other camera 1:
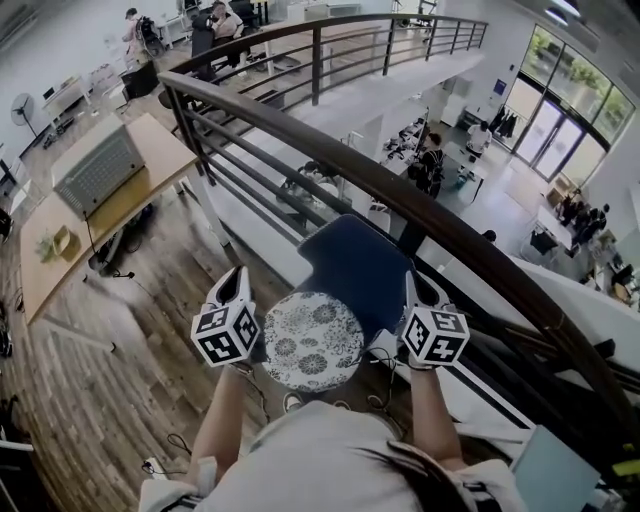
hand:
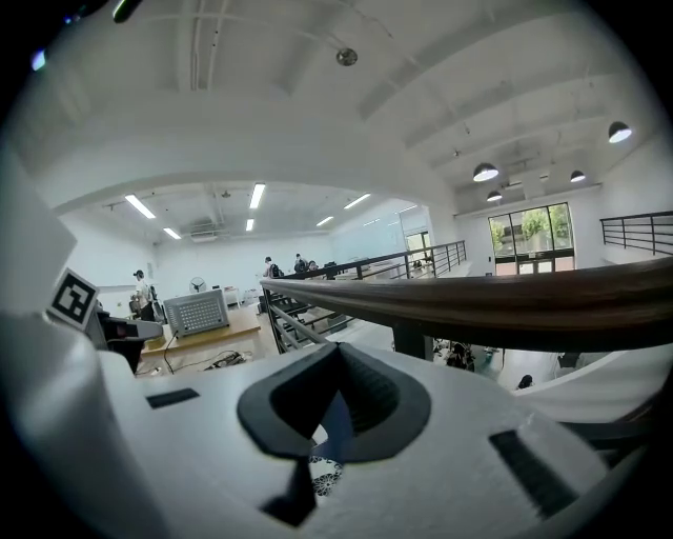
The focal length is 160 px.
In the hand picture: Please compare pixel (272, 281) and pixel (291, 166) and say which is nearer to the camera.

pixel (272, 281)

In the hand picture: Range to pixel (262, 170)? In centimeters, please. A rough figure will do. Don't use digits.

one hundred forty-seven centimetres

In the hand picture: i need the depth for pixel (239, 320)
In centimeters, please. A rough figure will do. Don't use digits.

one hundred nine centimetres

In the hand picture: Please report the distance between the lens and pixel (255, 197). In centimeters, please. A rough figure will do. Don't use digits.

three hundred eighteen centimetres

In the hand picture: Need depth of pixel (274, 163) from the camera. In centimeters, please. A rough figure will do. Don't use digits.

one hundred fifty-three centimetres

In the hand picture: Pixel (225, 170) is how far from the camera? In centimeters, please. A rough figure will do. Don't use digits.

one hundred twenty-five centimetres

